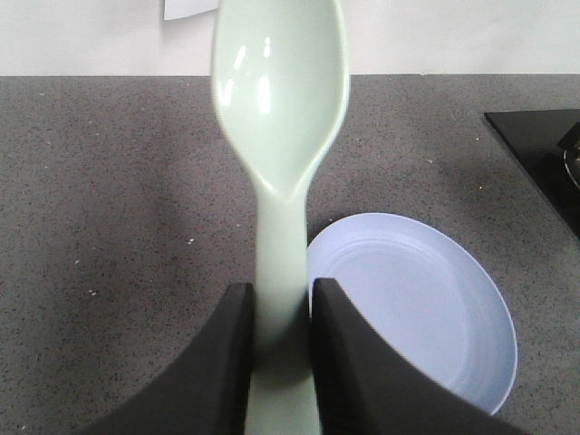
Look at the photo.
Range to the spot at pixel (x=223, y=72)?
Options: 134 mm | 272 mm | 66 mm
134 mm

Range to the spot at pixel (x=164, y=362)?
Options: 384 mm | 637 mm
384 mm

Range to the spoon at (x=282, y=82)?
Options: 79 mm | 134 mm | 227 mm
134 mm

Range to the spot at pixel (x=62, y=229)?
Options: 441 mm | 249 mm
441 mm

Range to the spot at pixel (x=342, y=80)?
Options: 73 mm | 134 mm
134 mm

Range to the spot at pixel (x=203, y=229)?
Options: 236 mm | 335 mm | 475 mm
475 mm

